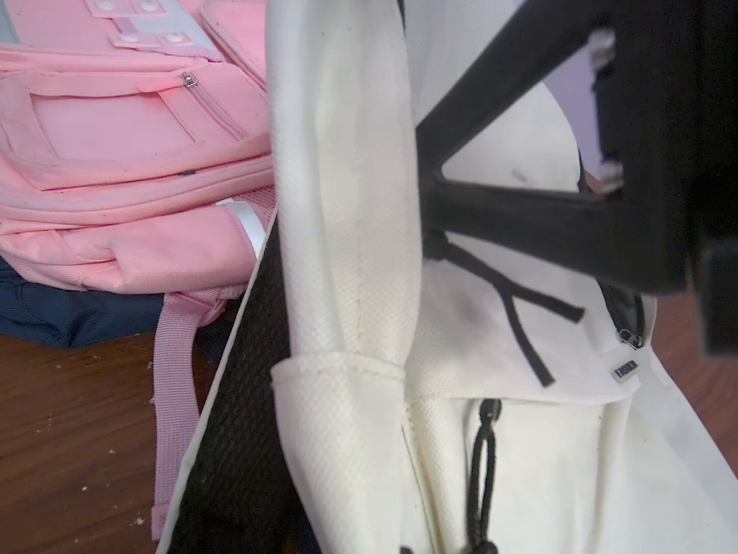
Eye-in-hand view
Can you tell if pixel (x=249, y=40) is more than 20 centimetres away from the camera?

yes

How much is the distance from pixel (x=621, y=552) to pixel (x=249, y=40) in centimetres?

My estimate is 41.3 centimetres.

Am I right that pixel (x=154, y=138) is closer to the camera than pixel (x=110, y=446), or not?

no

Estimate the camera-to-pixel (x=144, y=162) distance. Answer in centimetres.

Roughly 22.0 centimetres.

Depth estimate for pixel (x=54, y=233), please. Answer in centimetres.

19.6 centimetres, roughly.

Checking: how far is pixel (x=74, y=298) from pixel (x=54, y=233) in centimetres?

roughly 3.9 centimetres

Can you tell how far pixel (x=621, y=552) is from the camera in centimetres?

The depth is 20.6 centimetres.

